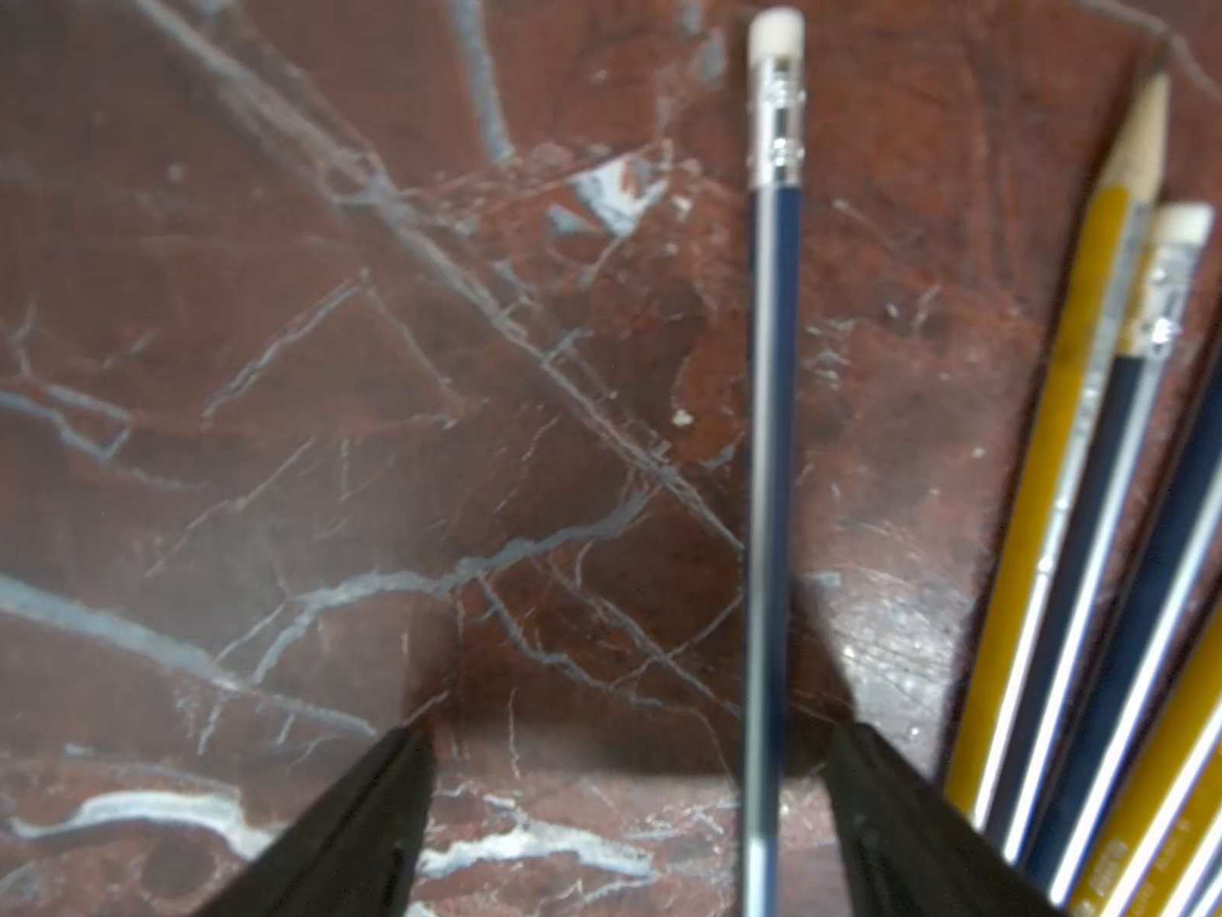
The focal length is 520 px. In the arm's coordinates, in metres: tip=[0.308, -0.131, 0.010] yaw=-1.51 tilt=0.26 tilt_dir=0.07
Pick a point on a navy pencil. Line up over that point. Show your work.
Navy pencil: pixel (771, 440)
Spot straight below the gripper: (628, 746)
Error right in the picture ≈ 0.022 m
Error up in the picture ≈ 0.055 m
Picture right, in the arm's axes = (cos(yaw), sin(yaw)) = (cos(-1.51), sin(-1.51)) = (0.061, -0.998)
Picture up, in the arm's axes = (-sin(yaw), cos(yaw)) = (0.998, 0.061)
Move = error right × picture right + error up × picture up = 0.022 × (0.061, -0.998) + 0.055 × (0.998, 0.061) = (0.056, -0.019) m
Goal = tip + move = (0.308, -0.131) + (0.056, -0.019) = (0.364, -0.150) m
Length of the move = √(0.056² + (-0.019)²) = 0.059 m
Lined up already (within 0.02 m)? 0.059 ≥ 0.02, so no
